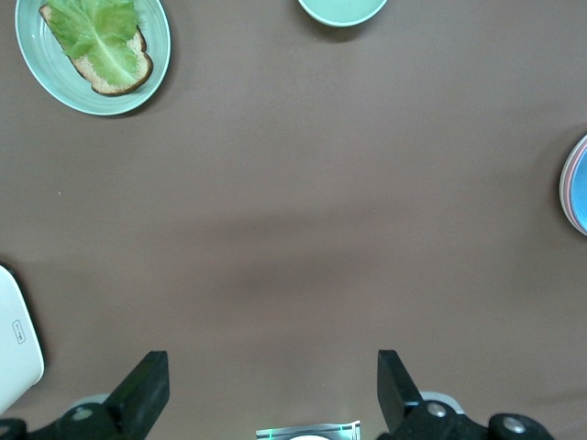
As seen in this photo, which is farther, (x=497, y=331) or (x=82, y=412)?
(x=497, y=331)

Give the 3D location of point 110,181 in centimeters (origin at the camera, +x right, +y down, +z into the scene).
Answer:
(-28.3, -6.5, 53.8)

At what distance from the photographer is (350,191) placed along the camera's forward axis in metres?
0.55

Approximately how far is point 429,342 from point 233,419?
0.38 metres

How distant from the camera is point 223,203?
1.803 feet

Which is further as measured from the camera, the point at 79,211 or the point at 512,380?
the point at 512,380

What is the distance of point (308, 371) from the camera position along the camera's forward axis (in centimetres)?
63.1

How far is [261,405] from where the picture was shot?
0.65 m

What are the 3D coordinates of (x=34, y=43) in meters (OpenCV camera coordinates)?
(-0.355, -0.245, 0.479)

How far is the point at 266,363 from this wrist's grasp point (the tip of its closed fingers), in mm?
497

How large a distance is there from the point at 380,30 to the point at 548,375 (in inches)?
26.18

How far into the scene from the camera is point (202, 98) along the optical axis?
51.2 centimetres

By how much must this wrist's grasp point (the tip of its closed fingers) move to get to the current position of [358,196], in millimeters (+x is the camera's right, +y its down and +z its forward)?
(106, -105, 389)

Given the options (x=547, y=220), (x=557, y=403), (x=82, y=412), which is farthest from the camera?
(x=557, y=403)

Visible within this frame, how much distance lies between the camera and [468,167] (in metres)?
0.55

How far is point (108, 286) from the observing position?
58.1 cm

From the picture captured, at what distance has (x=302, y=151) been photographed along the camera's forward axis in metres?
0.53

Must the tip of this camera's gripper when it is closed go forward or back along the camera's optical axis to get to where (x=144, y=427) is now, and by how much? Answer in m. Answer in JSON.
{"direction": "back", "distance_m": 0.037}

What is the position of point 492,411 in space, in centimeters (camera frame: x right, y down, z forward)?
(36.9, 35.2, 66.2)

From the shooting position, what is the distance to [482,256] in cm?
58.4

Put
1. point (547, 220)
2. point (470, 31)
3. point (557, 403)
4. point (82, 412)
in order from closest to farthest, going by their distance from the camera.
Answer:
point (82, 412) < point (470, 31) < point (547, 220) < point (557, 403)

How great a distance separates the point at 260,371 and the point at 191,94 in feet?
1.55

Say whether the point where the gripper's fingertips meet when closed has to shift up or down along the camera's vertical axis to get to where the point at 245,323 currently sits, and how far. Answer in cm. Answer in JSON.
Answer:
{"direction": "down", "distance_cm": 10.6}

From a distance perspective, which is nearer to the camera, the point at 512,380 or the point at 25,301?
the point at 25,301

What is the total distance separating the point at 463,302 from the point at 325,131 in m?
0.37

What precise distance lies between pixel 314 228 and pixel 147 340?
34.7 centimetres

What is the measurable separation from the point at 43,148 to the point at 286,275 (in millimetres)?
414
